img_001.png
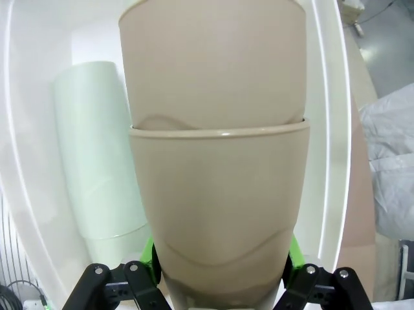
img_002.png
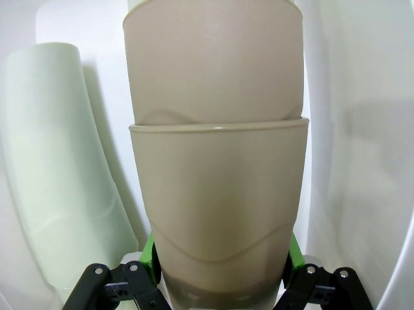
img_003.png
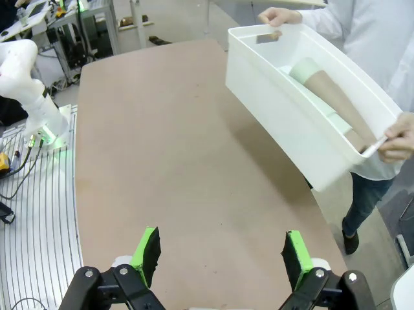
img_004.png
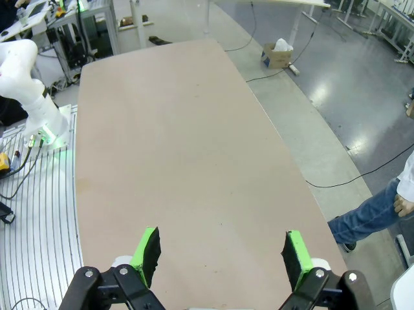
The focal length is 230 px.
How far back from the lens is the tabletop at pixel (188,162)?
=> 60.8 centimetres or so.
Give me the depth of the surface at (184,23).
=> I'd say 296.2 centimetres.
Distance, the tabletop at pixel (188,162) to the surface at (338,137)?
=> 174.7 centimetres
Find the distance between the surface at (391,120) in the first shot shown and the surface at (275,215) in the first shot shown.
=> Close to 51.9 centimetres.
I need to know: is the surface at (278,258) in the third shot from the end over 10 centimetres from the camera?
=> no
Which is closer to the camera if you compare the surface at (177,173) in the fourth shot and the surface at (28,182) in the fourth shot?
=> Going with the surface at (177,173) in the fourth shot.
